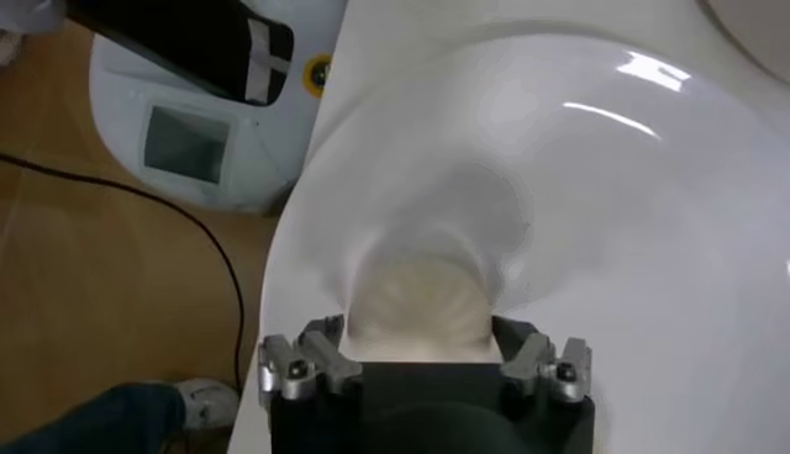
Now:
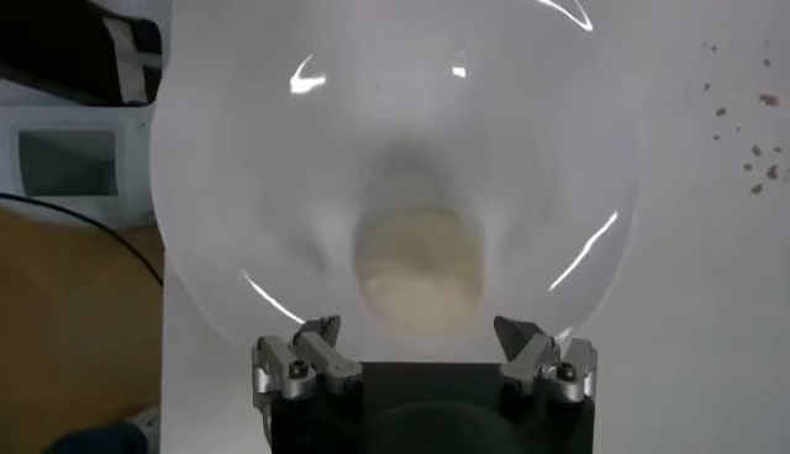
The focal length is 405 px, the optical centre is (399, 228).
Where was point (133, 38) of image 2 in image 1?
[269, 42]
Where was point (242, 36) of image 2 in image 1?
[393, 142]
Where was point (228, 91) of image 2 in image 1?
[364, 197]
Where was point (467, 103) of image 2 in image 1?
[624, 265]
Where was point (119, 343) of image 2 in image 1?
[185, 310]
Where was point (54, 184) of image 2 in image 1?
[169, 160]
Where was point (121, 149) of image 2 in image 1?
[232, 142]
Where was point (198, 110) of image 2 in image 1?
[328, 214]
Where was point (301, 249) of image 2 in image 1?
hidden
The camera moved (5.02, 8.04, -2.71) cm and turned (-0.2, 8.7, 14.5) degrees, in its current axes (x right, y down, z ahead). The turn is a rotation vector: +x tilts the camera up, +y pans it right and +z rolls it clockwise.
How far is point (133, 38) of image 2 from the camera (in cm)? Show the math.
Match in image 1: (269, 42)
Lens distortion: small
Corrected for the turn = (269, 42) rotated by (0.2, -8.7, -14.5) degrees = (150, 76)
Parallax in y = 76 - 38 = 38 px
Pixels from centre = 76 - 228 = -152 px
Depth = (focal length × move down - pixels from centre × move ahead) / parallax = (405 × 8.04 - (-152) × (-2.71)) / 38 = (3256.2 - 411.92) / 38 = 2844.28 / 38 = 74.8 cm
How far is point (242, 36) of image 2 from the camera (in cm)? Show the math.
Match in image 1: (393, 142)
Lens distortion: small
Corrected for the turn = (393, 142) rotated by (0.2, -8.7, -14.5) degrees = (309, 151)
Parallax in y = 151 - 36 = 115 px
Pixels from centre = 151 - 228 = -77 px
Depth = (focal length × move down - pixels from centre × move ahead) / parallax = (405 × 8.04 - (-77) × (-2.71)) / 115 = (3256.2 - 208.67) / 115 = 3047.53 / 115 = 26.5 cm
